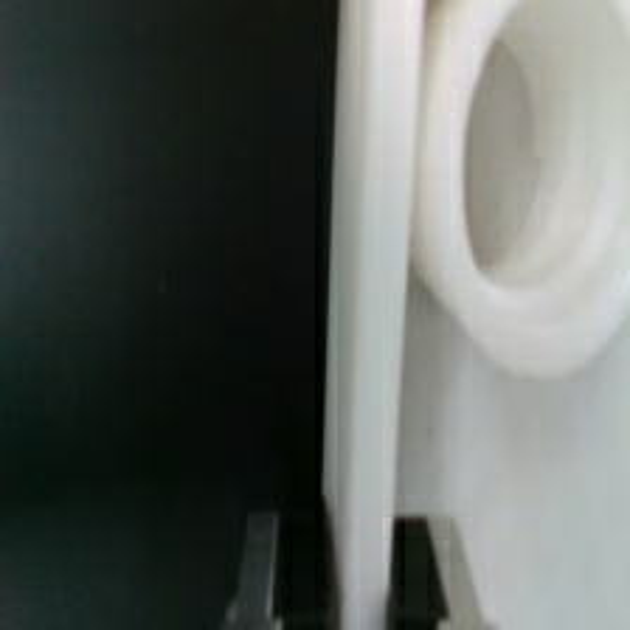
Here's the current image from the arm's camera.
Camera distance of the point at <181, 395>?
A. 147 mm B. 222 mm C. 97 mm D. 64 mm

C

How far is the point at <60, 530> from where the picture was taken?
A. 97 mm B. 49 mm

A

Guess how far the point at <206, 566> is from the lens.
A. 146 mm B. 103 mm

B

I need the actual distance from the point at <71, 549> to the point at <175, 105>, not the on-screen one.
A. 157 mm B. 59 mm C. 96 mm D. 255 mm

B

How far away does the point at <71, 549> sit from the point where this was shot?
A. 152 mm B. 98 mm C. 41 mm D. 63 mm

B

